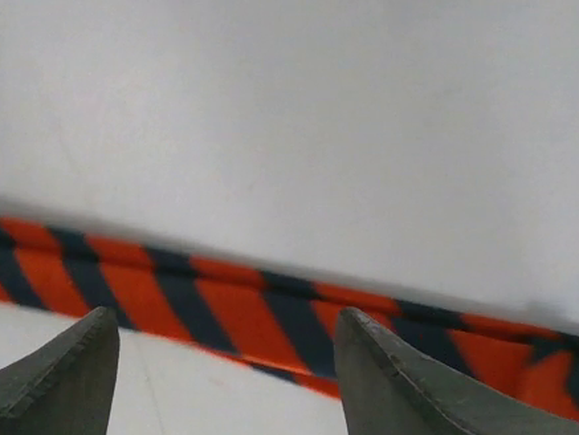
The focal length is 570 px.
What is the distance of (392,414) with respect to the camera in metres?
0.10

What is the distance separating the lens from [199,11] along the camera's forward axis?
25.6 cm

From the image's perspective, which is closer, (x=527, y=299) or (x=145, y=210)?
(x=527, y=299)

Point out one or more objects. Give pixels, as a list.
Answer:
- striped band (190, 296)

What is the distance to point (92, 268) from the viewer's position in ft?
0.93

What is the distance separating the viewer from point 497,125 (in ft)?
0.73

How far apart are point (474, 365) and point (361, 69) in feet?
0.41

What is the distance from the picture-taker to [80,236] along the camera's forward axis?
0.29 metres

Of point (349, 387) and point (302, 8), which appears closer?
point (349, 387)

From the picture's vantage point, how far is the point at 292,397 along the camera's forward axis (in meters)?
0.27

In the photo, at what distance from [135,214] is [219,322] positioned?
0.231ft

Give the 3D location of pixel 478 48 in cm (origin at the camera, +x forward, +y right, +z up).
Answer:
(22.3, 6.9, 6.2)

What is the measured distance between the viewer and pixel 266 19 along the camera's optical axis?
247mm

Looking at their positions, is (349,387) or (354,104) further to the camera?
(354,104)

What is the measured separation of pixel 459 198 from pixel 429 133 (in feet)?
0.09

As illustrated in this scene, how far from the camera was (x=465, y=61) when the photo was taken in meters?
0.23

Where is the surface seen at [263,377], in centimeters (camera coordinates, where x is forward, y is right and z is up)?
(27.1, -1.3, -7.7)
